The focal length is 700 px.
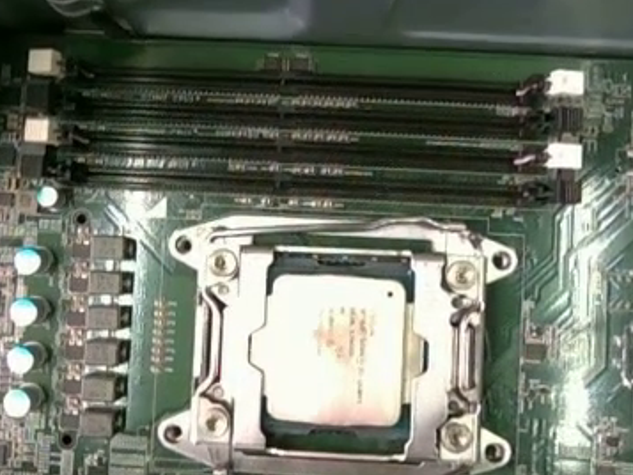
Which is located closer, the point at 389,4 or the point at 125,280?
the point at 389,4

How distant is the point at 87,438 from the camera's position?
0.680ft

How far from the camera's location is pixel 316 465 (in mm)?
206

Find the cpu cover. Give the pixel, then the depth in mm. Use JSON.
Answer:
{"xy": [224, 321], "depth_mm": 203}

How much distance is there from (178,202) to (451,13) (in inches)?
3.75

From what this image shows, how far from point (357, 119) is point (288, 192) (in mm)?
30

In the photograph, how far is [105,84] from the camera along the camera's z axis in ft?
0.681

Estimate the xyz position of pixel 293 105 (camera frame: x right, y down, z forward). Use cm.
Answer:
(-0.7, -3.9, 20.9)

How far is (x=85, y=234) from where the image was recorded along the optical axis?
0.210 metres

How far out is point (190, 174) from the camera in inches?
8.18

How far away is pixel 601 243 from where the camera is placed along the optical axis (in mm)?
211

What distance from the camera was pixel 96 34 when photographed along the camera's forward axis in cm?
21.3

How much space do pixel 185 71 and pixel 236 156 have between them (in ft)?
0.099

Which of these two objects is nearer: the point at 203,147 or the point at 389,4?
the point at 389,4

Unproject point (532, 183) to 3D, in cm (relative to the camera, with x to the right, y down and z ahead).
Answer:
(6.0, -1.5, 19.8)

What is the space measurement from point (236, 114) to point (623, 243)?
0.121m

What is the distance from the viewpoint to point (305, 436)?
206 millimetres
